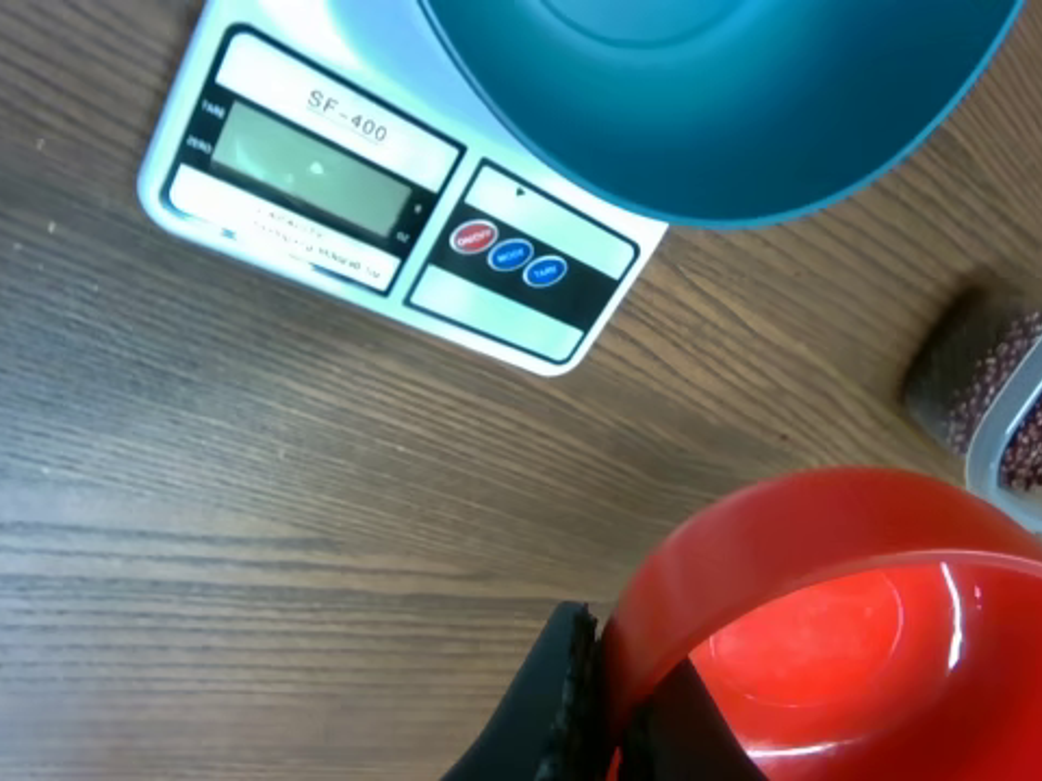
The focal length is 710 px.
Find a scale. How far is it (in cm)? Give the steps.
Pixel: (337, 165)
Edges: (178, 71), (648, 257)
Size in the image = √((648 − 178)² + (257 − 71)²) = 505 px
Real size ≈ 15.2 cm
Distance from the camera = focal length × real size / size in the image = 710 × 15.2 / 505 = 21.4 cm
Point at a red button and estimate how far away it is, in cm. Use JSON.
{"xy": [476, 235], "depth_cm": 23.3}
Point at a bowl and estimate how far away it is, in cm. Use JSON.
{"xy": [721, 109], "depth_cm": 20.9}
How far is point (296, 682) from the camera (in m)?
0.305
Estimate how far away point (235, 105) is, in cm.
18.8
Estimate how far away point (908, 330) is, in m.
0.380
